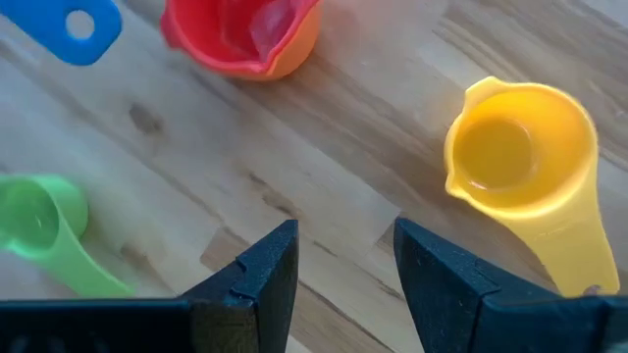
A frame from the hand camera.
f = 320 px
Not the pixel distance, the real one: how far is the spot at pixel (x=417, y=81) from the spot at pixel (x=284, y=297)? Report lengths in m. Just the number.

0.178

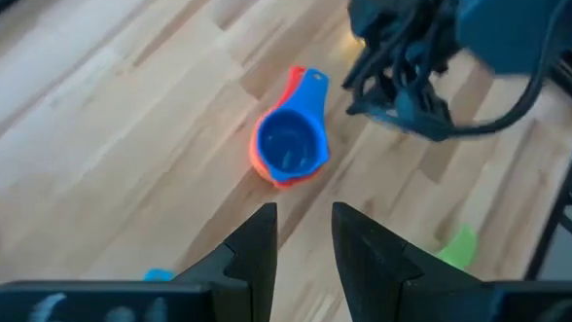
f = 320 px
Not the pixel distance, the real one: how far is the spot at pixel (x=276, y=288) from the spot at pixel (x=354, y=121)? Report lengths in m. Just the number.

0.237

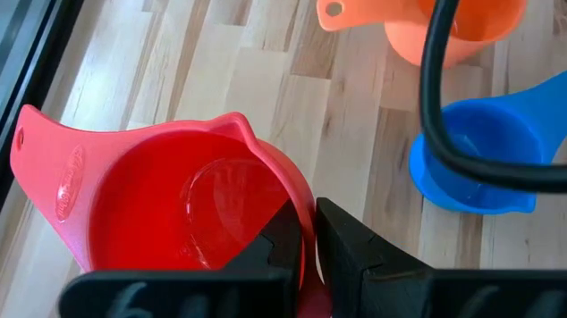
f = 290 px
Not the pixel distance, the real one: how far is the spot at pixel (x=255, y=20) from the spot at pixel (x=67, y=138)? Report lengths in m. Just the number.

0.219

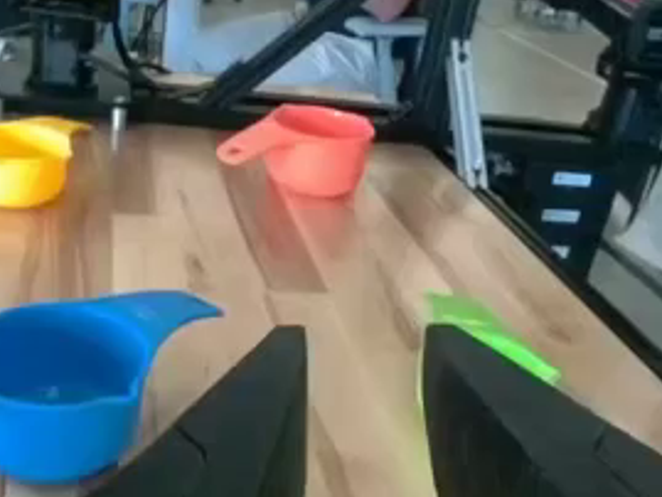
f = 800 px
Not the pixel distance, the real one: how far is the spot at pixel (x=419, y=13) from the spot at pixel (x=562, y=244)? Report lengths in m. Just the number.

0.303

